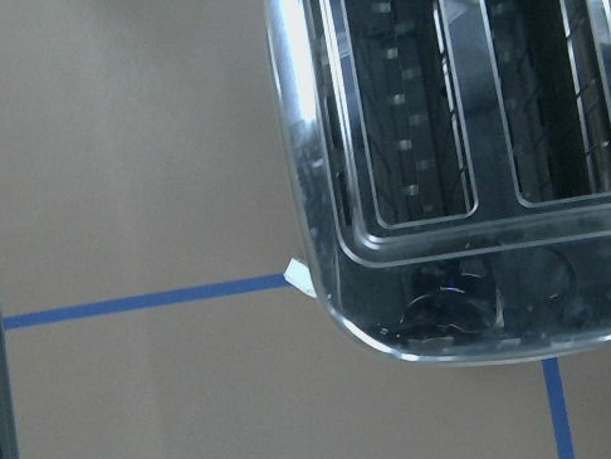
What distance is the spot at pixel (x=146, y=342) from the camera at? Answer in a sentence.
The spot at pixel (x=146, y=342) sits about 0.438 metres away.

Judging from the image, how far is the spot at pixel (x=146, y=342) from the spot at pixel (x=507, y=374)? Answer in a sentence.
I get 0.260 metres.

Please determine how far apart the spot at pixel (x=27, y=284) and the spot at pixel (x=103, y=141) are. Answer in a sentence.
My estimate is 0.127 metres.

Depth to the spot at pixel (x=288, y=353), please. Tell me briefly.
Depth: 0.415 metres.

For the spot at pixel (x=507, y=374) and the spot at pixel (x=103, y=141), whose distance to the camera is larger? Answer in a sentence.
I'd go with the spot at pixel (x=103, y=141).

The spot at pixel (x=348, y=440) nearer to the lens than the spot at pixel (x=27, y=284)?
Yep

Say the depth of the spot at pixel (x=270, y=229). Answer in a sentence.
It's about 0.424 metres away.

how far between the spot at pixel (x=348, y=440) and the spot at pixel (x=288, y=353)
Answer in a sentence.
I'd say 0.074 metres.

